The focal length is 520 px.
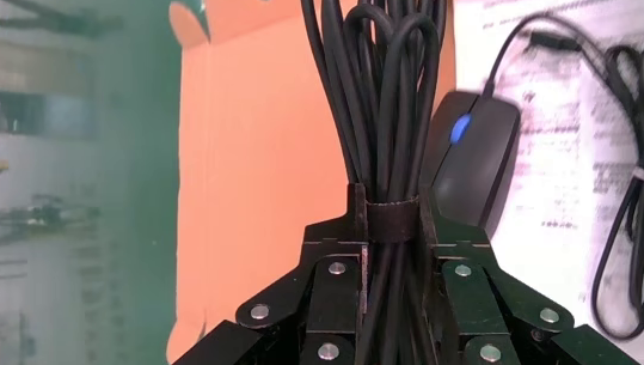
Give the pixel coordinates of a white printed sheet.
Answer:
(570, 116)

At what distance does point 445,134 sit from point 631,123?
0.094 meters

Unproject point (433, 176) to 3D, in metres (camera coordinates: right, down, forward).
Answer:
(0.063, -0.003, 0.289)

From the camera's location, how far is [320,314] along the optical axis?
10.7 centimetres

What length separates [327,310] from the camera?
108 mm

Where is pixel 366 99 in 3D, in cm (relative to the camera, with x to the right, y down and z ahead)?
(1.3, -2.3, 14.7)

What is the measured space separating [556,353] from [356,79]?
0.086 m

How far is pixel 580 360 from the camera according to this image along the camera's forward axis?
93 millimetres

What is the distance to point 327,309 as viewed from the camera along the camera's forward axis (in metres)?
0.108

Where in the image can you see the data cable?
(378,44)

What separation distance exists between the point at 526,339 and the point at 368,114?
73 mm

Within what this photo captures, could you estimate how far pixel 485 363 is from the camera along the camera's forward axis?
0.090 meters

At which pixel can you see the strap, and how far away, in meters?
(388,217), 0.145 meters

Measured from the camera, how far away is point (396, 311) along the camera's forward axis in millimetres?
148

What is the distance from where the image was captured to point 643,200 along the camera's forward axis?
225 millimetres

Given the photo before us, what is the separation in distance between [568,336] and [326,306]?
4.9cm

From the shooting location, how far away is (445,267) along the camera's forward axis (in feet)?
0.397

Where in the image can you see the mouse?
(478,154)
